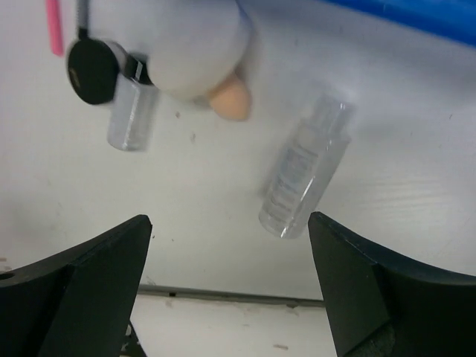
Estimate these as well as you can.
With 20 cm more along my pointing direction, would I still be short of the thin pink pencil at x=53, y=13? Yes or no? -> yes
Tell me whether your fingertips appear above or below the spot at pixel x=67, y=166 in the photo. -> below
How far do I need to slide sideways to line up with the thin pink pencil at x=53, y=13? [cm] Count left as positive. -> 18.6
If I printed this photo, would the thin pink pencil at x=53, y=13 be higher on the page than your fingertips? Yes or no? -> yes
